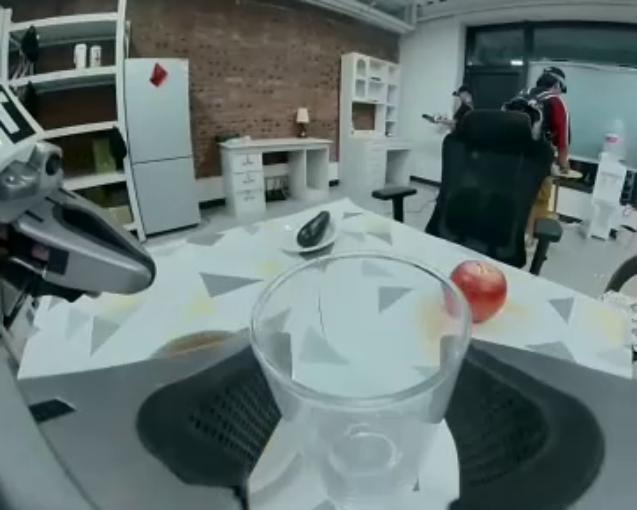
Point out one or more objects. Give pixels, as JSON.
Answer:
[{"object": "clear empty glass", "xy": [361, 347]}]

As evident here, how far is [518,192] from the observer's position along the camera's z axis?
0.882 m

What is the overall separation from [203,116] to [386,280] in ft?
10.676

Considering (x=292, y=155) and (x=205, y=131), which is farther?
(x=292, y=155)

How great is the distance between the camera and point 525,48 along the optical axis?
7.024 feet

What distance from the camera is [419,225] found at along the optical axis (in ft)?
8.169

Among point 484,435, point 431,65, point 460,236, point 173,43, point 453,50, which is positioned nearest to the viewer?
point 484,435

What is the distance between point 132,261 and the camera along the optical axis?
0.612 feet

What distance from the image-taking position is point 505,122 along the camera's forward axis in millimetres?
833

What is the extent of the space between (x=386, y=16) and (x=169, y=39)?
278.6 cm

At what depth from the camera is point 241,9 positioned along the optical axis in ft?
7.402

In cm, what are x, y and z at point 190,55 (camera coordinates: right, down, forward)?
(-144.5, -202.1, 227.7)

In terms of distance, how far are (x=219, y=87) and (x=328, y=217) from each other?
290.5 centimetres

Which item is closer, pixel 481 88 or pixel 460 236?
pixel 460 236

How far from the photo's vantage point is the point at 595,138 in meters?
1.833

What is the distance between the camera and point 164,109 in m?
1.938

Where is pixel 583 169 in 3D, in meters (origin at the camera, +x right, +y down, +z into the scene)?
(3.070, -0.891, 2.084)

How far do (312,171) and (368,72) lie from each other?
1.653m
